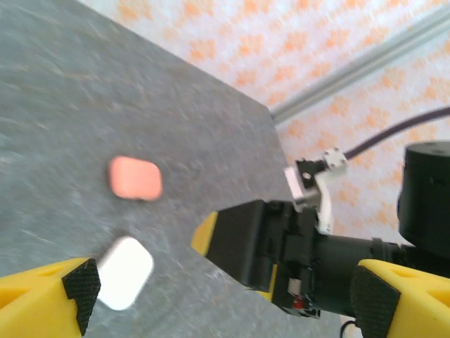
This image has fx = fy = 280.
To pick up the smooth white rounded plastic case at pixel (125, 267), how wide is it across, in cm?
4.5 centimetres
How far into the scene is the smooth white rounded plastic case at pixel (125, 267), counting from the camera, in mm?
248 millimetres
